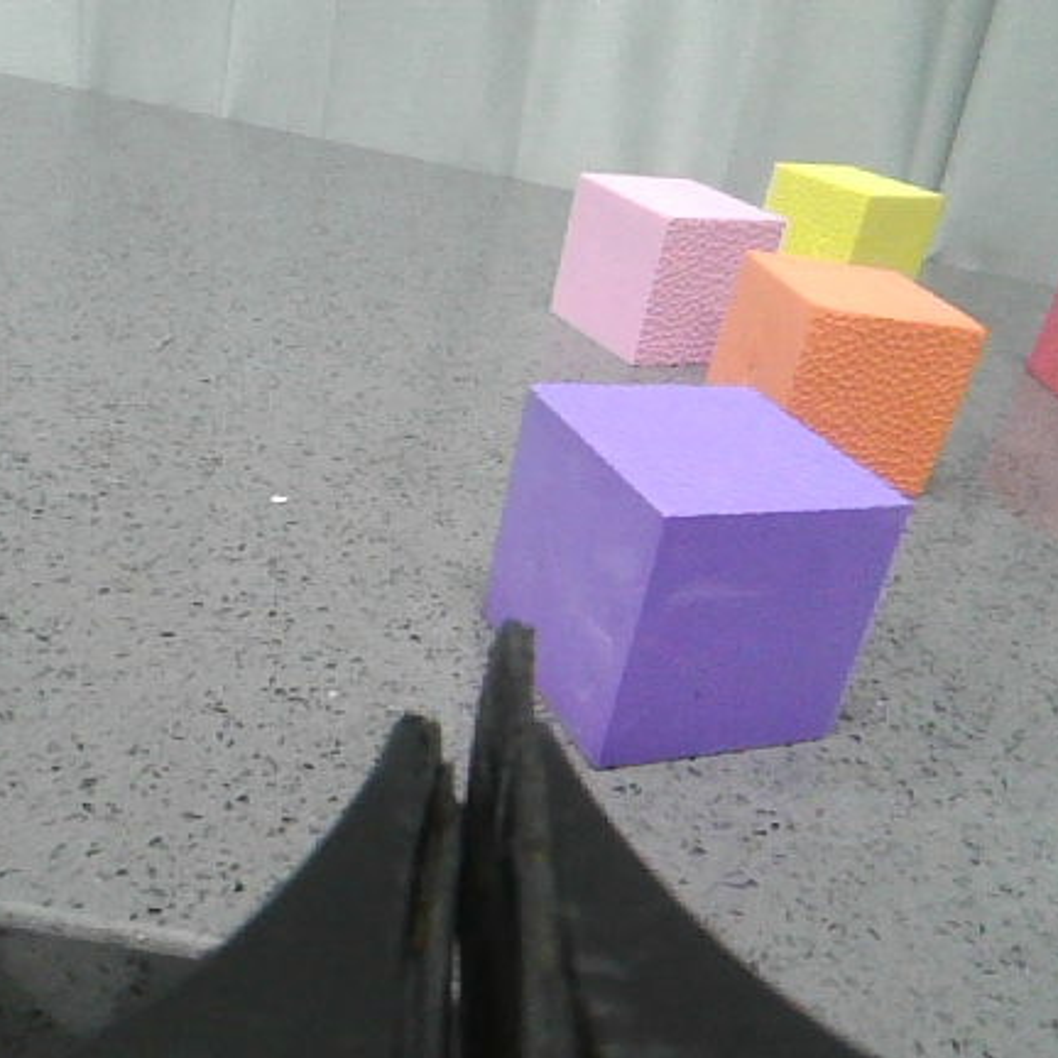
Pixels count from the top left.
Edge to edge, the purple block at (x=696, y=552) spans 8.3 centimeters.
